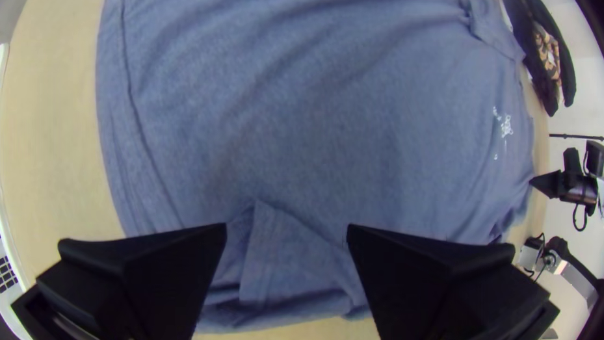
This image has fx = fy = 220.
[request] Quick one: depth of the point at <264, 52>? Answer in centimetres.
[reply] About 14.5 cm
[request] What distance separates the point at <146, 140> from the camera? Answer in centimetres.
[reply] About 12.9 cm
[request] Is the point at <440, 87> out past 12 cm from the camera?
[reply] Yep
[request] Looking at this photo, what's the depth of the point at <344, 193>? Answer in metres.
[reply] About 0.168 m
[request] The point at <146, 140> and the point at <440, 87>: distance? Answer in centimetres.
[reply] About 26.8 cm
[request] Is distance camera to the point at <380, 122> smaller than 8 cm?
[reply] Nope
